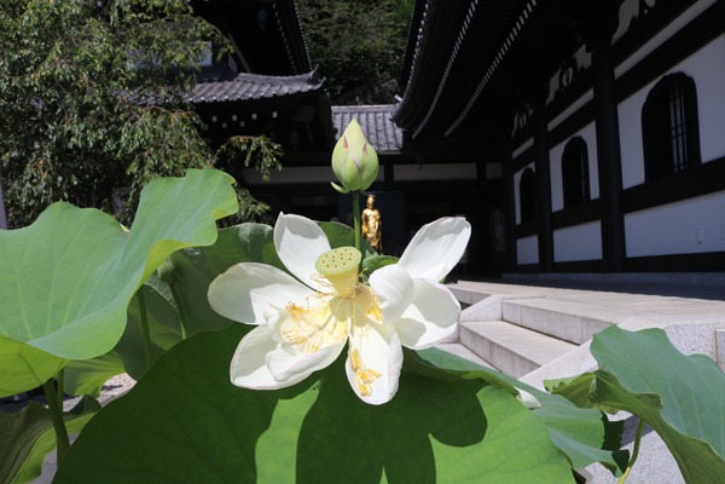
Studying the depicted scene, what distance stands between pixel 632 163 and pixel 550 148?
5.28 feet

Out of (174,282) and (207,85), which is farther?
(207,85)

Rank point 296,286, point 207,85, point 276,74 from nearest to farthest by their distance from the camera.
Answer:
1. point 296,286
2. point 207,85
3. point 276,74

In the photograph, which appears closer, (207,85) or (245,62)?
(207,85)

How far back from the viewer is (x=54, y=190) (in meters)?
3.61

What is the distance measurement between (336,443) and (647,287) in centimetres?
400

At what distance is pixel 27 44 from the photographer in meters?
3.45

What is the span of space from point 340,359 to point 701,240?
3936mm

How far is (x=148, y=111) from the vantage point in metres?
3.51

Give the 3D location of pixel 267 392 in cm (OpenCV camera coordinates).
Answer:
(-4, 7, 23)

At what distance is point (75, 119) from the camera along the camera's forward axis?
3.45m

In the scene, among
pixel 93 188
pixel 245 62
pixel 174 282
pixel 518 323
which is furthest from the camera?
pixel 245 62

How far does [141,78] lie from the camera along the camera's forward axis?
3.81 m

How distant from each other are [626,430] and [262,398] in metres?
1.68

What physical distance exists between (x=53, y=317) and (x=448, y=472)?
243 mm

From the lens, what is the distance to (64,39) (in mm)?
3467

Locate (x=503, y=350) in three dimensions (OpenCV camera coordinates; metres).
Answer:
(0.76, 0.59, 2.62)

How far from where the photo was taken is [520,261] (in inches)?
280

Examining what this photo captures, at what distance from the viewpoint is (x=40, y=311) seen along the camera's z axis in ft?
0.95

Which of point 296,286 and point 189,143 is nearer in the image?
point 296,286

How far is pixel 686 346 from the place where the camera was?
162cm

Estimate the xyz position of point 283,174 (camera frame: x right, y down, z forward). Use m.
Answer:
(-1.16, -0.98, 7.09)

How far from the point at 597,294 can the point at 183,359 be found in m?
3.47
